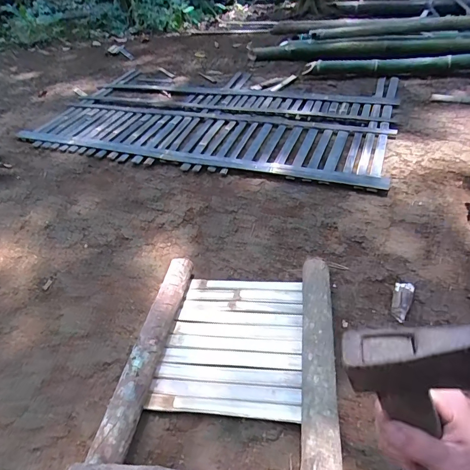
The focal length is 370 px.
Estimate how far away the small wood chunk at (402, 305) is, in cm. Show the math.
Edge pixels: (405, 282), (399, 323)
Real size ≈ 9.6 cm
Size in pixels = √((405 − 399)² + (323 − 282)²) = 41 px
Distance = focal length × real size ÷ size in pixels = 370 × 9.6 ÷ 41 = 86.6 cm
